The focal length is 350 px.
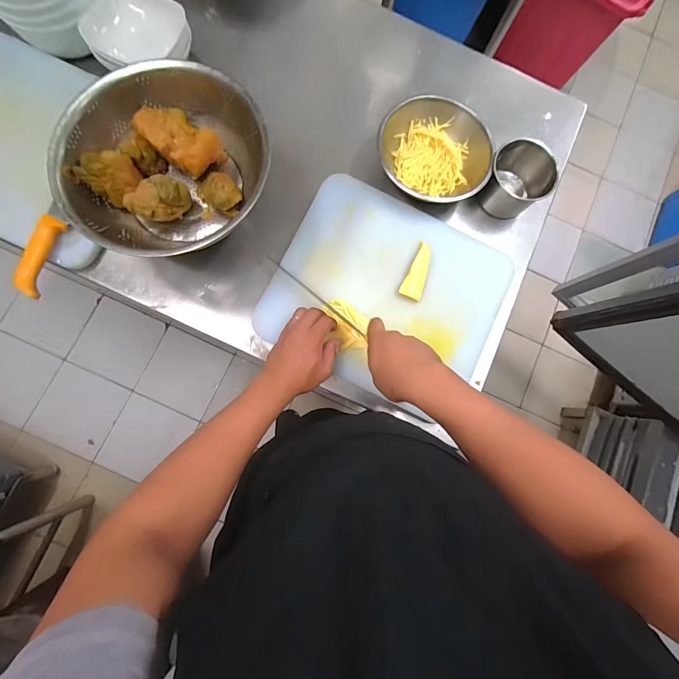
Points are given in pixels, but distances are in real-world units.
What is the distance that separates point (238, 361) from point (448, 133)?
1079 mm

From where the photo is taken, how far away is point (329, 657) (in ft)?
0.564

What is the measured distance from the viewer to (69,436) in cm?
131.5

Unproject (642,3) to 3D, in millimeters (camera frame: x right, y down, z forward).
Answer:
(999, -1108, 1138)

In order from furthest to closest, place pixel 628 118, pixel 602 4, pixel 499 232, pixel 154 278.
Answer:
1. pixel 628 118
2. pixel 602 4
3. pixel 499 232
4. pixel 154 278

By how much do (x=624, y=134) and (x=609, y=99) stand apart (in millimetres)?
319

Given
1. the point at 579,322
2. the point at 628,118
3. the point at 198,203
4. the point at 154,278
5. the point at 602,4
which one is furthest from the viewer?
the point at 628,118

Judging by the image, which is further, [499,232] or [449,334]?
[499,232]

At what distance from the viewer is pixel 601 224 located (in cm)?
161.7

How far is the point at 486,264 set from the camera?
623mm

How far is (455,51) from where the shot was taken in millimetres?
776

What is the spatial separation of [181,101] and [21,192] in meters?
0.410

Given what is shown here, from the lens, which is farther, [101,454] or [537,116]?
[101,454]

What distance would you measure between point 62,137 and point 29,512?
4.186 feet

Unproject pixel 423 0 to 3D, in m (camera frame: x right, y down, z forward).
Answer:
(0.297, -1.202, 1.224)

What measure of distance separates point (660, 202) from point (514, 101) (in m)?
1.490

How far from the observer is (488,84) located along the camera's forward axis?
77.6 cm

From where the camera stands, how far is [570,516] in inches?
12.79

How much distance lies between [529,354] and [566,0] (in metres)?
1.260

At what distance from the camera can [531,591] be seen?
20.3 cm

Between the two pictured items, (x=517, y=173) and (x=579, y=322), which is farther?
(x=579, y=322)

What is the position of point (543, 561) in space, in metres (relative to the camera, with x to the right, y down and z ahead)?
(0.134, 0.145, 0.227)

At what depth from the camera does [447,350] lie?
620mm
